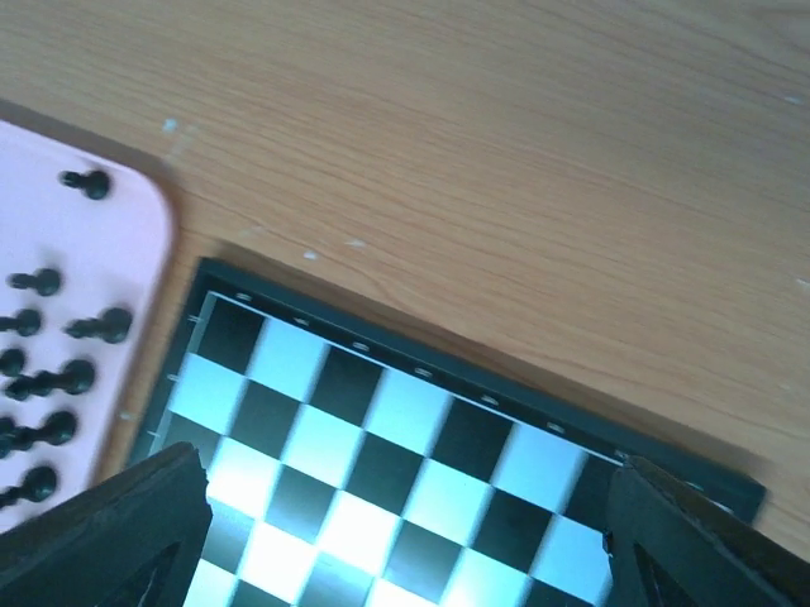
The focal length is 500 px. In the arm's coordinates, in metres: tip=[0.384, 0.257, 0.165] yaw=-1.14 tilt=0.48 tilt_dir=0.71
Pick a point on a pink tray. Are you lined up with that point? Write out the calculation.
Pink tray: pixel (108, 245)
Where the gripper would land: (453, 379)
Error right in the image ~ -0.188 m
Error up in the image ~ 0.065 m
Image right, in the arm's axes = (cos(yaw), sin(yaw)) = (cos(-1.14), sin(-1.14)) = (0.418, -0.909)
Image up, in the arm's axes = (-sin(yaw), cos(yaw)) = (0.909, 0.418)
Move = error right * image right + error up * image up = -0.188 * (0.418, -0.909) + 0.065 * (0.909, 0.418) = (-0.019, 0.198) m
New position = tip + move = (0.384, 0.257) + (-0.019, 0.198) = (0.365, 0.455) m
Distance to move = sqrt((-0.019)**2 + 0.198**2) = 0.199 m
Lined up (within 0.02 m)? 0.199 >= 0.02, so no
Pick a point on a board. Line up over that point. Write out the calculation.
Board: pixel (386, 474)
Where the gripper would land: (453, 379)
Error right in the image ~ -0.031 m
Error up in the image ~ -0.045 m
Image right, in the arm's axes = (cos(yaw), sin(yaw)) = (cos(-1.14), sin(-1.14)) = (0.418, -0.909)
Image up, in the arm's axes = (-sin(yaw), cos(yaw)) = (0.909, 0.418)
Move = error right * image right + error up * image up = -0.031 * (0.418, -0.909) + (-0.045) * (0.909, 0.418) = (-0.054, 0.009) m
New position = tip + move = (0.384, 0.257) + (-0.054, 0.009) = (0.330, 0.266) m
Distance to move = sqrt((-0.054)**2 + 0.009**2) = 0.055 m
Lined up to begin with (within 0.02 m)? 0.055 >= 0.02, so no
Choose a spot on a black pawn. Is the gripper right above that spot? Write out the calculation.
Black pawn: pixel (46, 281)
Where the gripper would land: (453, 379)
Error right in the image ~ -0.219 m
Error up in the image ~ 0.046 m
Image right, in the arm's axes = (cos(yaw), sin(yaw)) = (cos(-1.14), sin(-1.14)) = (0.418, -0.909)
Image up, in the arm's axes = (-sin(yaw), cos(yaw)) = (0.909, 0.418)
Move = error right * image right + error up * image up = -0.219 * (0.418, -0.909) + 0.046 * (0.909, 0.418) = (-0.050, 0.218) m
New position = tip + move = (0.384, 0.257) + (-0.050, 0.218) = (0.334, 0.475) m
Distance to move = sqrt((-0.050)**2 + 0.218**2) = 0.224 m
Lined up (within 0.02 m)? 0.224 >= 0.02, so no
